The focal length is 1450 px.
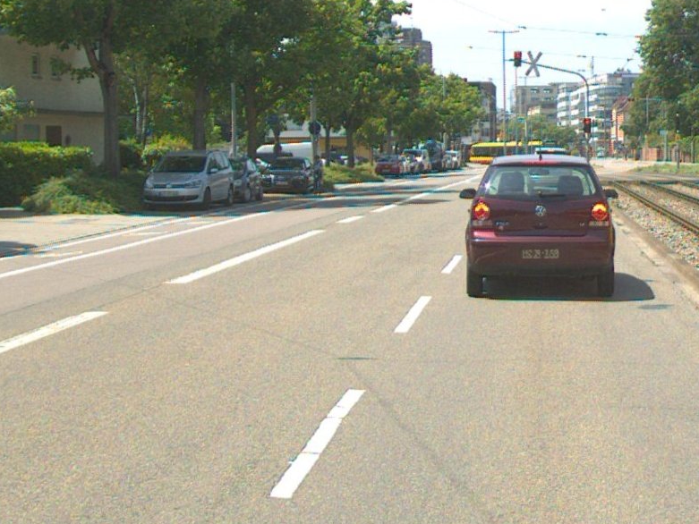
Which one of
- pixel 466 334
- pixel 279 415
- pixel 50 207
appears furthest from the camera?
pixel 50 207

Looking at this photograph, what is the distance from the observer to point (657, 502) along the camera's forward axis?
21.4ft

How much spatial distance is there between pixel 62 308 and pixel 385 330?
395 centimetres

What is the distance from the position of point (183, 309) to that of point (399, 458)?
736cm

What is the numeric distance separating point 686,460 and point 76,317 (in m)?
7.95

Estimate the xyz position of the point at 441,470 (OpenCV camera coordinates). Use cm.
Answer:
(45, 96, 708)

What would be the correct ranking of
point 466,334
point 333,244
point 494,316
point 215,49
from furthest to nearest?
point 215,49 → point 333,244 → point 494,316 → point 466,334

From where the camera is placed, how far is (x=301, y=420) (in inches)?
338

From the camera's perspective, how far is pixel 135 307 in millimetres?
14733

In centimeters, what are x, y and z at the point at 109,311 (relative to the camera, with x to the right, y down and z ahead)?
(-228, 44, 1445)

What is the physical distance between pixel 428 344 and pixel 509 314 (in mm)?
2167

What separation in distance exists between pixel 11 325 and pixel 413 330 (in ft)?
12.3

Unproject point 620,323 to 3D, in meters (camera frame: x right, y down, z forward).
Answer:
(2.46, 0.54, 13.04)

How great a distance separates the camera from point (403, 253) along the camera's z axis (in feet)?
71.9

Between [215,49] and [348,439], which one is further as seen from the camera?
[215,49]

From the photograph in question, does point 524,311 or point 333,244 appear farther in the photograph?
point 333,244

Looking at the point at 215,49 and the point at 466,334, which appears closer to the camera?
the point at 466,334

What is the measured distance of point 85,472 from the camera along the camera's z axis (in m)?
7.26

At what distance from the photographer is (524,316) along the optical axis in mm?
13772

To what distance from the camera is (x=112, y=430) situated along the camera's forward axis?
27.2 feet

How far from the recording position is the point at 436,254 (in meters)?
21.8

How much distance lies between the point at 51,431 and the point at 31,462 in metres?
0.86

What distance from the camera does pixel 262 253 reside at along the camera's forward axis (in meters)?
22.2
